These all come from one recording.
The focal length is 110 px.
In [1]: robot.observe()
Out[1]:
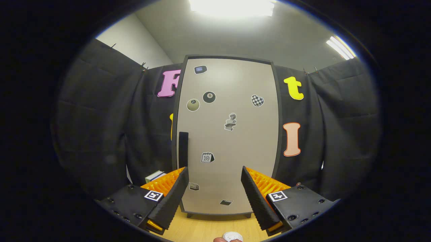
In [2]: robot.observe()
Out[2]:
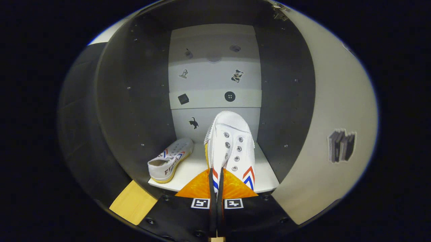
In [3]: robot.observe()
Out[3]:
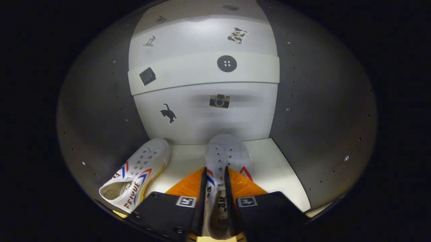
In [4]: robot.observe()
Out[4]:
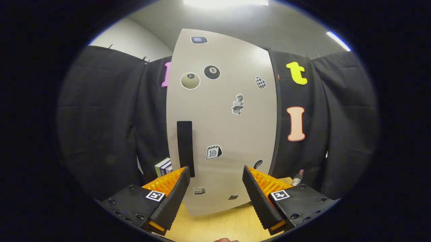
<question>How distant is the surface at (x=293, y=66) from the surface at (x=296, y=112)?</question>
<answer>~483 mm</answer>
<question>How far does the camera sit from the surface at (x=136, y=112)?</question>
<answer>~750 mm</answer>
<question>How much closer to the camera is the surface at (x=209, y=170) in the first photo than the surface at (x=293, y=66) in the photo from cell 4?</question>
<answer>304 mm</answer>
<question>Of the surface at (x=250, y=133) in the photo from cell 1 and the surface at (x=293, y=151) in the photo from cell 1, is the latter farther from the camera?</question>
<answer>Yep</answer>
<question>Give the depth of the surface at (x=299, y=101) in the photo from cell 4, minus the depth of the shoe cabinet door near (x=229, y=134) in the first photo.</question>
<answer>320 mm</answer>
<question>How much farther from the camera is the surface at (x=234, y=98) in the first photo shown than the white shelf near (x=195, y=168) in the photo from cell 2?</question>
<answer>57 mm</answer>
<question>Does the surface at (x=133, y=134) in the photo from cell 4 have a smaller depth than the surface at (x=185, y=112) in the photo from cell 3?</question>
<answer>Nope</answer>
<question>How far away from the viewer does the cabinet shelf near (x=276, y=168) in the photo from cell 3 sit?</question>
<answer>~181 mm</answer>
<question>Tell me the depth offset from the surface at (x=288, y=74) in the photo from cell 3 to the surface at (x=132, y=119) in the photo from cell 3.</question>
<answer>~51 mm</answer>
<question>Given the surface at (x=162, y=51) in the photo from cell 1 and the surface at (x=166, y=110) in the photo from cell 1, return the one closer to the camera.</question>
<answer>The surface at (x=166, y=110) in the photo from cell 1</answer>
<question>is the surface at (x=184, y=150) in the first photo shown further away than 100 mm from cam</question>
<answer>Yep</answer>
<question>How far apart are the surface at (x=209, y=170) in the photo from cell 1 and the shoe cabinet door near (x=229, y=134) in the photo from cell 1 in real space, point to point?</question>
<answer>~162 mm</answer>
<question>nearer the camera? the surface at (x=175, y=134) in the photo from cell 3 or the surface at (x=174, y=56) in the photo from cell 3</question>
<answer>The surface at (x=174, y=56) in the photo from cell 3</answer>
